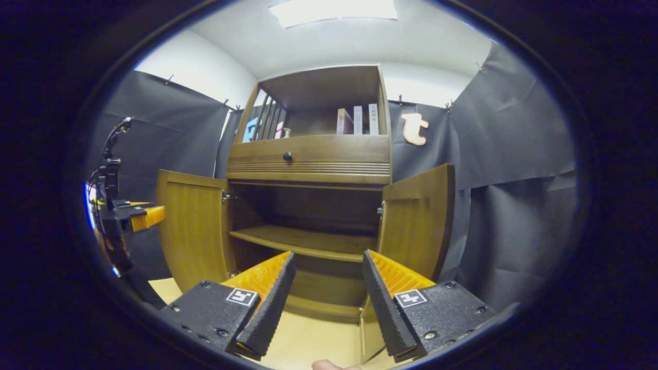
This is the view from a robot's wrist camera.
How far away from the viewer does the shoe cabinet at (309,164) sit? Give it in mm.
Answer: Somewhere near 442 millimeters.
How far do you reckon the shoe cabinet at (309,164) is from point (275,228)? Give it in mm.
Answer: Around 408 millimeters, point to point.
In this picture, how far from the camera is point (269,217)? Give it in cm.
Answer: I'd say 77.4 centimeters.
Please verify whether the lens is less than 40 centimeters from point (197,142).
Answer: No.
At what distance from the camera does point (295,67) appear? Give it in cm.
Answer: Depth: 159.4 centimeters.
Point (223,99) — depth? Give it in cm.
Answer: I'd estimate 119.1 centimeters.
